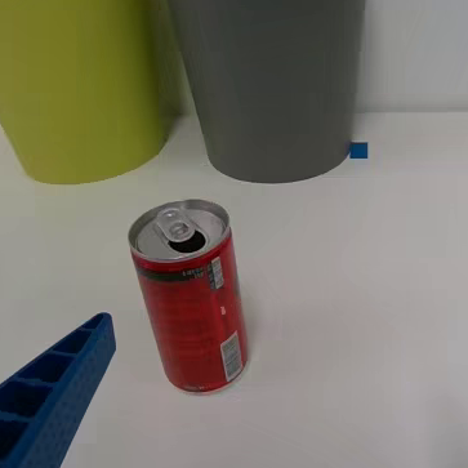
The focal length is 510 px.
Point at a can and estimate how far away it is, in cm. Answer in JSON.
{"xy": [188, 302], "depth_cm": 25.4}
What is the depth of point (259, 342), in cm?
32.5
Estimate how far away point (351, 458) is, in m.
0.26
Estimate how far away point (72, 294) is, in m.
0.37
